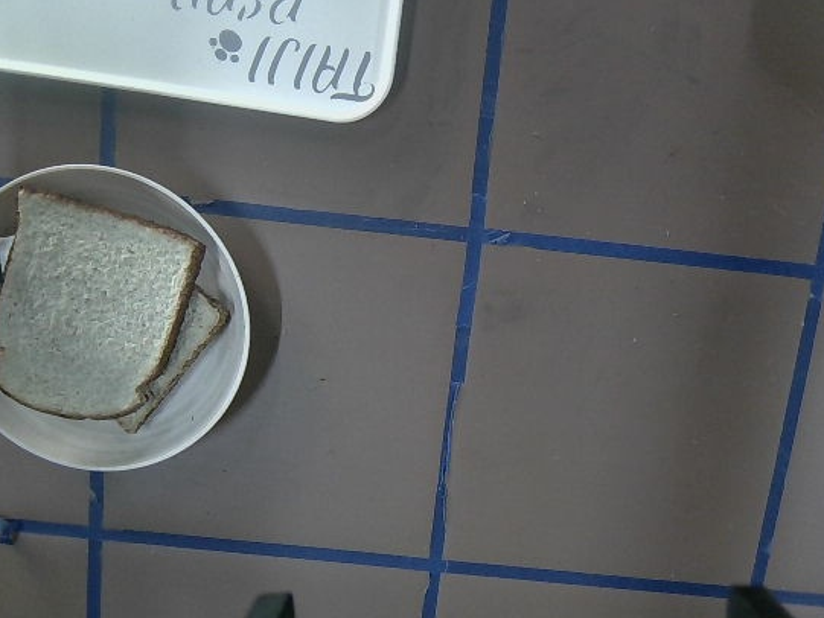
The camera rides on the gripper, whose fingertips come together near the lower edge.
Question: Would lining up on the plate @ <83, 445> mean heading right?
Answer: no

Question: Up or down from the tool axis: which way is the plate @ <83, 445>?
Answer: down

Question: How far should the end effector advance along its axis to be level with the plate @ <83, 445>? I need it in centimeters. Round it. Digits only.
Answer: 31

